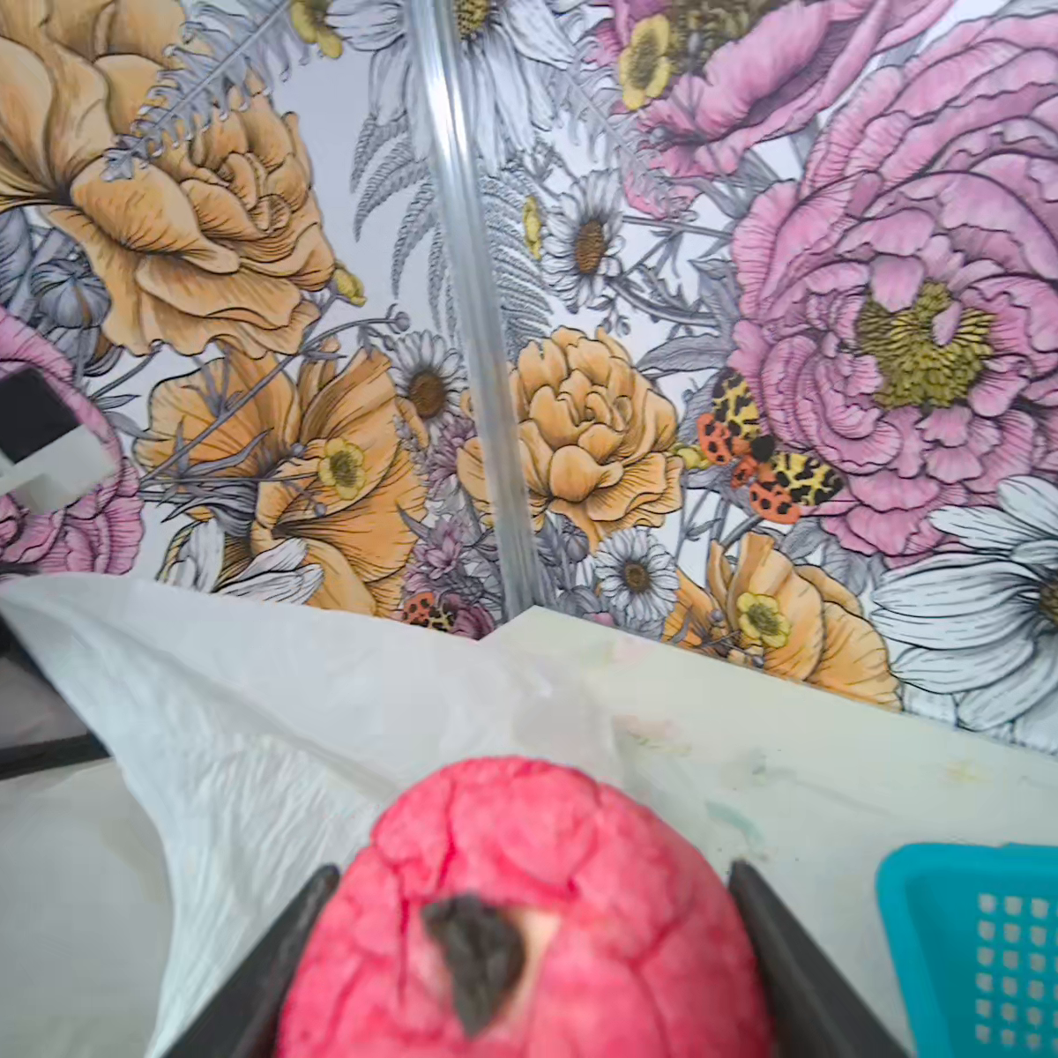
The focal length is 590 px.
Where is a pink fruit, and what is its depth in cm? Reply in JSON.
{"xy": [578, 912], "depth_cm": 6.7}
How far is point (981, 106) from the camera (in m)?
0.397
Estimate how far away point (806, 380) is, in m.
0.532
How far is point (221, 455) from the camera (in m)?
0.581
